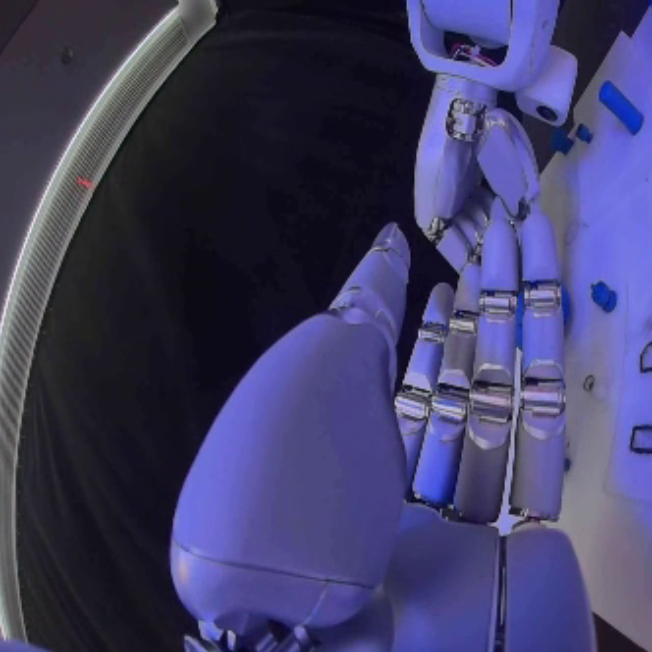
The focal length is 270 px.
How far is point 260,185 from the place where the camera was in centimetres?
71.6

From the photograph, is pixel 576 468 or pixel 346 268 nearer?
pixel 576 468

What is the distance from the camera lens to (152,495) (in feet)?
2.051

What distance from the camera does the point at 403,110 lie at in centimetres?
68.7

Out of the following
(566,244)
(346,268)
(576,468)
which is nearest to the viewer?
(576,468)

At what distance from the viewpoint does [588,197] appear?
16.5 cm

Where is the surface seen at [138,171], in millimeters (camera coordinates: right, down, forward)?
(-726, -472, 835)

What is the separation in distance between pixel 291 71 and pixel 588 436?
1054 mm

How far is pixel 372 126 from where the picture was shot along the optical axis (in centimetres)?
69.0

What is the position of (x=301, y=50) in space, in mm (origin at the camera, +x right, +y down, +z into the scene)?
(-114, -808, 793)

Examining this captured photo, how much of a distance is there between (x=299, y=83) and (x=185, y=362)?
0.773m

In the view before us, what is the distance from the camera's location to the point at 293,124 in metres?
0.731

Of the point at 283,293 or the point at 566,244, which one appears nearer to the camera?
the point at 566,244

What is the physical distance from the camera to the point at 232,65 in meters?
0.843

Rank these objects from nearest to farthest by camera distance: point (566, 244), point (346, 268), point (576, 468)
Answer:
point (576, 468), point (566, 244), point (346, 268)

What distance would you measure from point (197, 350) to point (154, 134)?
770mm

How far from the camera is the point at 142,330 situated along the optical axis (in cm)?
71.3

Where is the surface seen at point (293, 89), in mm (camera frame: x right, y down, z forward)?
(-122, -621, 758)

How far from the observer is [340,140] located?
0.697m

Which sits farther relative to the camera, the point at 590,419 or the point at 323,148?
the point at 323,148

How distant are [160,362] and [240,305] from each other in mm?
283

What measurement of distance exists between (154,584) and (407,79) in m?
1.474

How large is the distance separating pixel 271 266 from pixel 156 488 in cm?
59.8
